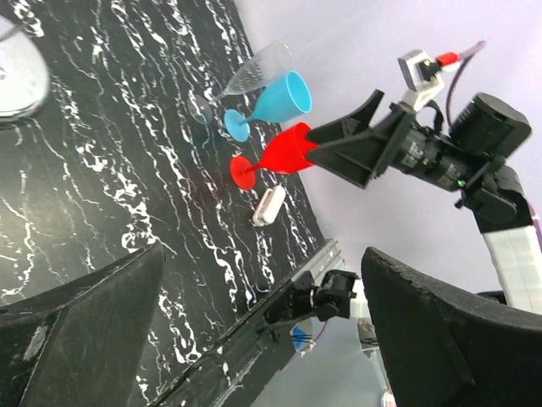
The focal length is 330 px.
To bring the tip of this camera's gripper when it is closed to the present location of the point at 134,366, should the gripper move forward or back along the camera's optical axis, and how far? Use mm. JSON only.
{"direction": "back", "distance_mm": 32}

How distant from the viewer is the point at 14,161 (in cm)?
37.4

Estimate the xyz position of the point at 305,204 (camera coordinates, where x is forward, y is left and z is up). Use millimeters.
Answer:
(872, -106, 3)

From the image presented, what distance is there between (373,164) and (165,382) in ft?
1.296

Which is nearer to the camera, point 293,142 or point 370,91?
point 293,142

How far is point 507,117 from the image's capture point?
0.353 m

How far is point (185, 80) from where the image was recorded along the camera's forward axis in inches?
24.73

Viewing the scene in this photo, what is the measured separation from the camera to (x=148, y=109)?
544 mm

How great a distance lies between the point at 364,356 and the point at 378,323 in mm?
911

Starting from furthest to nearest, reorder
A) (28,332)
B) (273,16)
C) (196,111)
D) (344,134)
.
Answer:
(273,16) > (196,111) > (344,134) > (28,332)

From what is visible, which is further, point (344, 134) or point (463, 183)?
point (344, 134)

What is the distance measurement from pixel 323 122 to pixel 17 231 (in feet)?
2.321

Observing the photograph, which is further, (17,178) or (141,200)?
(141,200)

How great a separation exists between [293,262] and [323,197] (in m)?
0.244

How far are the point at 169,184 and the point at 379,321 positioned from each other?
468 millimetres

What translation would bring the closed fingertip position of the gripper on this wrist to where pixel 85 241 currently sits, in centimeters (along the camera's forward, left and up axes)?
(26.3, 22.3, -2.5)

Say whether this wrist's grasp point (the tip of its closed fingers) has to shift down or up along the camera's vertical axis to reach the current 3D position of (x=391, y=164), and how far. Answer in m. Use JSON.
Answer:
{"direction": "up", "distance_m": 0.072}

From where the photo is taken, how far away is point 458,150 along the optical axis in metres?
0.399

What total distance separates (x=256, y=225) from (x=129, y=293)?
0.575m

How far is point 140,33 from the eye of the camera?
571mm

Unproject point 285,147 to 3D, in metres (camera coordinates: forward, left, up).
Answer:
(0.583, -0.037, 0.103)

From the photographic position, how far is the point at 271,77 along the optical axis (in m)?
0.552

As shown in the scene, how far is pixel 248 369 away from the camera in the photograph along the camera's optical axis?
0.571 metres

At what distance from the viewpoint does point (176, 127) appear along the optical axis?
58.2 cm

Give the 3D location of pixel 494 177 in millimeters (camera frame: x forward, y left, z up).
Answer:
(404, -282, 35)

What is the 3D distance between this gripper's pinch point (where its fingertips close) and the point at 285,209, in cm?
64.3

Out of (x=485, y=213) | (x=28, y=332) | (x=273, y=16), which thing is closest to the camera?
(x=28, y=332)
